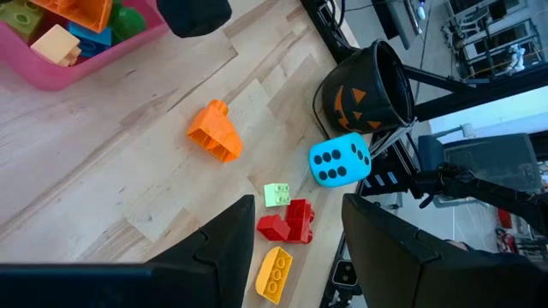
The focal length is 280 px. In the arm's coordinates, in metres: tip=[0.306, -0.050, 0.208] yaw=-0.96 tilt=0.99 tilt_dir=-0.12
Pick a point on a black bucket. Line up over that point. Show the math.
Black bucket: at (364, 85)
Where the gripper would land: (117, 229)
Error right in the picture ≈ 0.322 m
Error up in the picture ≈ 0.256 m
Picture right, in the arm's axes = (cos(yaw), sin(yaw)) = (cos(-0.96), sin(-0.96)) = (0.574, -0.819)
Picture up, in the arm's axes = (-sin(yaw), cos(yaw)) = (0.819, 0.574)
Move = error right * picture right + error up * picture up = 0.322 * (0.574, -0.819) + 0.256 * (0.819, 0.574) = (0.394, -0.117) m
Goal = tip + move = (0.306, -0.050) + (0.394, -0.117) = (0.700, -0.167) m
Length of the move = sqrt(0.394^2 + (-0.117)^2) = 0.411 m
Lined up already (within 0.02 m)? 0.411 >= 0.02, so no
